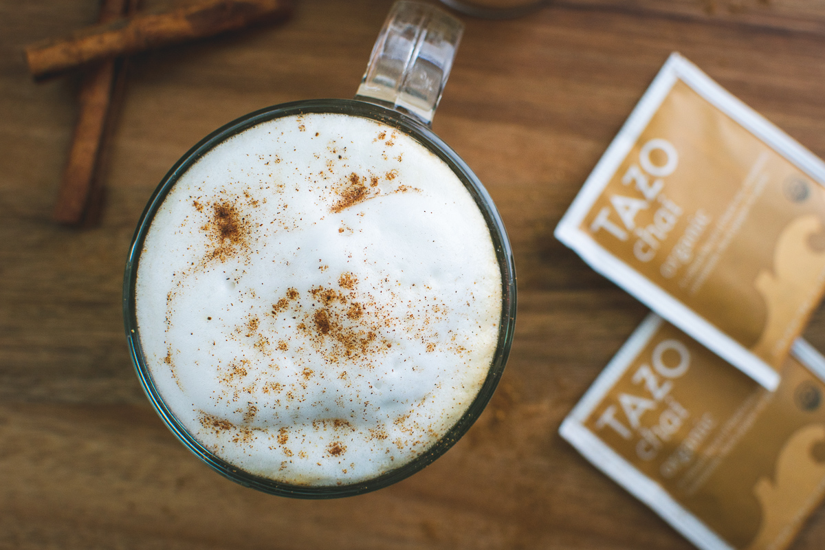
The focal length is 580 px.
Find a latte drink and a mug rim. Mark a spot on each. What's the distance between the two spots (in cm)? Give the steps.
Latte drink: pixel (318, 298), depth ≈ 11.8 cm
Mug rim: pixel (499, 251), depth ≈ 12.6 cm
Gap in the image plane ≈ 3.9 cm
Depth gap = 12.6 - 11.8 = 0.8 cm
Total distance = sqrt(gap in the image plane^2 + depth gap^2) = sqrt(3.9^2 + 0.8^2) = 4.0 cm
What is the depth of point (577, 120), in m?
0.179
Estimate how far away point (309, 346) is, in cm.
12.0
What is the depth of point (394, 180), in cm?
12.0
